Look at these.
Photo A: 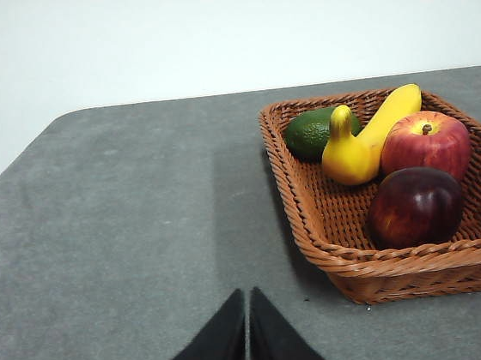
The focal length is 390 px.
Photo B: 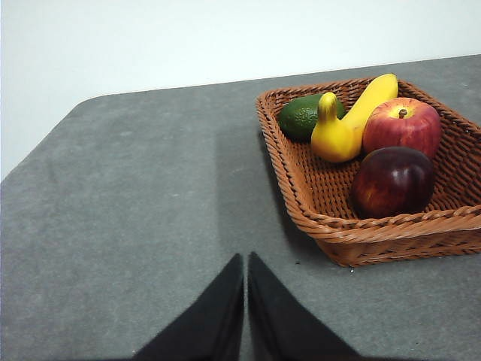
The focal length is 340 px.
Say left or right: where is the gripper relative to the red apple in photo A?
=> left
